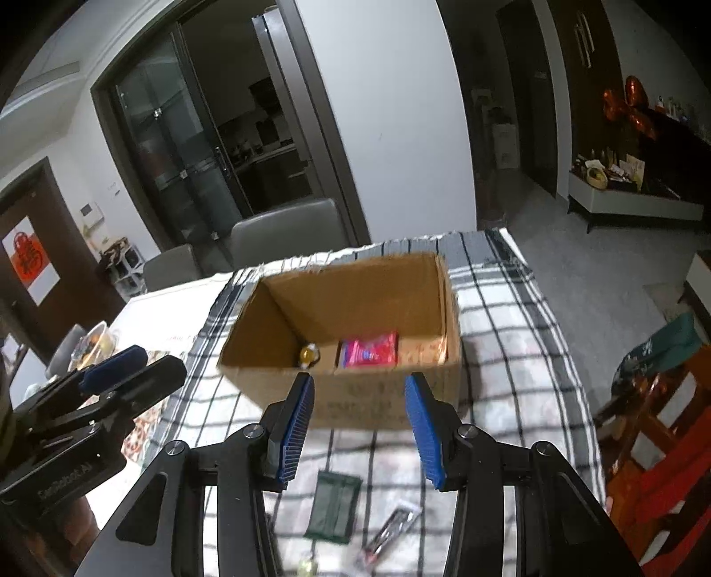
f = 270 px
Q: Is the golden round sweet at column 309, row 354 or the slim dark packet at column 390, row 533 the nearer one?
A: the slim dark packet
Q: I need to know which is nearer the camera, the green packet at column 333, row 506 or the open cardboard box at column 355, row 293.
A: the green packet
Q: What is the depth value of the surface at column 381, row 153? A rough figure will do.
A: approximately 1.15 m
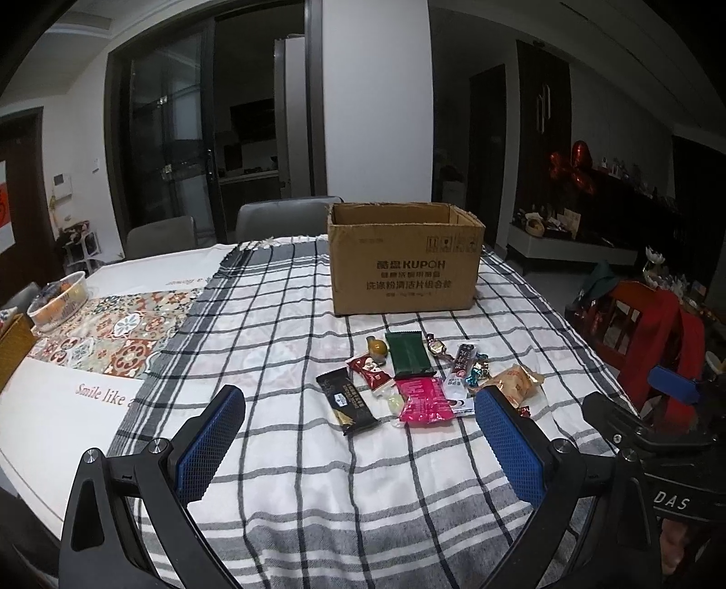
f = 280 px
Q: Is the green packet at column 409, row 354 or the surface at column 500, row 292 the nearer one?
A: the green packet at column 409, row 354
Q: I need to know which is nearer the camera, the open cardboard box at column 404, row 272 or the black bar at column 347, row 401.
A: the black bar
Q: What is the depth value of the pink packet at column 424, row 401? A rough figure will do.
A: approximately 0.27 m
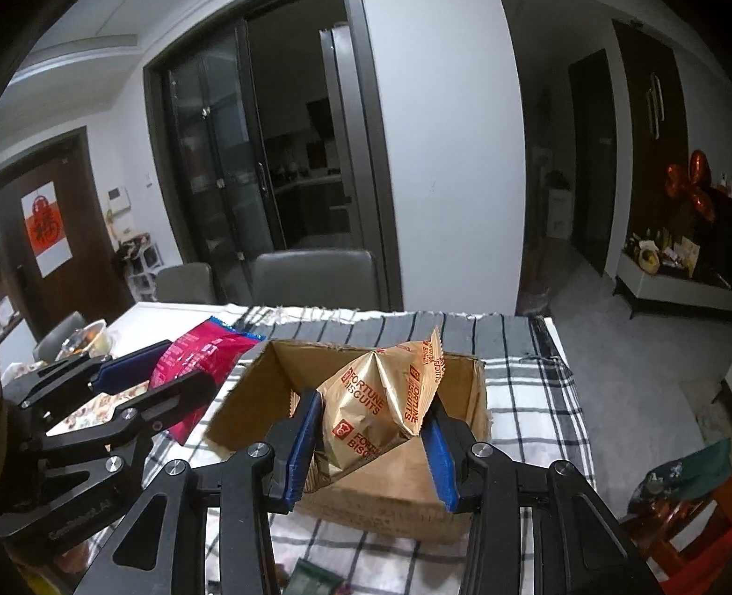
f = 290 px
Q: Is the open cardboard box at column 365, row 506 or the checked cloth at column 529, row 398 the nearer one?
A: the open cardboard box
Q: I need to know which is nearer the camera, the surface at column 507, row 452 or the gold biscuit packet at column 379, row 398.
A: the gold biscuit packet at column 379, row 398
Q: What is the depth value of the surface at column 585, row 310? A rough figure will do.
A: approximately 1.61 m
